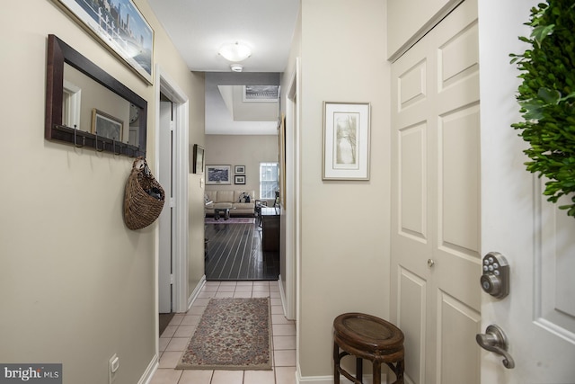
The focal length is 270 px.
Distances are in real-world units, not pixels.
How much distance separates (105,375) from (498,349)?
63.8 inches

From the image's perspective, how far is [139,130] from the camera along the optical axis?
5.44 feet

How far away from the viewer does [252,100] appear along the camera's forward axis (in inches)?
275

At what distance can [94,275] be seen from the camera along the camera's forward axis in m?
1.22

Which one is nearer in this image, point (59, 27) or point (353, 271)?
point (59, 27)

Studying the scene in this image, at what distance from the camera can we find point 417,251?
1.40m

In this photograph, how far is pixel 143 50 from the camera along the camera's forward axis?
1.68 meters

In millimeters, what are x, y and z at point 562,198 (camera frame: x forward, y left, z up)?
(583, -590, -13)

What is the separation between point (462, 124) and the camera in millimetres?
1107

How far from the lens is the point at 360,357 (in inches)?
51.9

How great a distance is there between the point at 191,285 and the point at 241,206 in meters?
6.15

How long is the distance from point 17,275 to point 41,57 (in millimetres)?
719

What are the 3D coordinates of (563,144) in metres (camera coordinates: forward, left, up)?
(0.52, -0.53, 0.09)

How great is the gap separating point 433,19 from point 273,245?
426 centimetres

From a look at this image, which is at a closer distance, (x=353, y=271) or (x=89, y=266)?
(x=89, y=266)

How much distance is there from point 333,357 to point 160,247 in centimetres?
190

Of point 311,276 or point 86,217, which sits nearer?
point 86,217

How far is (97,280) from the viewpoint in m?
1.25

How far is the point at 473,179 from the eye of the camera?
105 centimetres

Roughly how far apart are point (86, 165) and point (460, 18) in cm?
168

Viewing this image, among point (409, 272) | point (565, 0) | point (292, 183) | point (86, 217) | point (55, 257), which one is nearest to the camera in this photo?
point (565, 0)

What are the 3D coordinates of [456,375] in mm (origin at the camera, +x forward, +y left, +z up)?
(1120, -697, -754)

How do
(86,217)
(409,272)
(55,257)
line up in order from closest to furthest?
(55,257) < (86,217) < (409,272)
